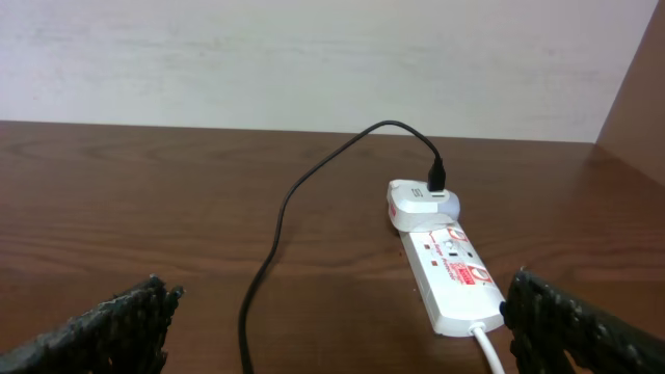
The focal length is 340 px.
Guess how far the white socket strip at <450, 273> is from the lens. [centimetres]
29.5 centimetres.
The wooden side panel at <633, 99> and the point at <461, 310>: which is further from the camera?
The wooden side panel at <633, 99>.
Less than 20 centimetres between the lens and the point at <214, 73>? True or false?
False.
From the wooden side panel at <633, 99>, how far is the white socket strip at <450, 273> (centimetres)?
53.4 centimetres.
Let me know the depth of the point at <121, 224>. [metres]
0.368 metres.
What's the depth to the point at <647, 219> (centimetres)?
43.0 centimetres.
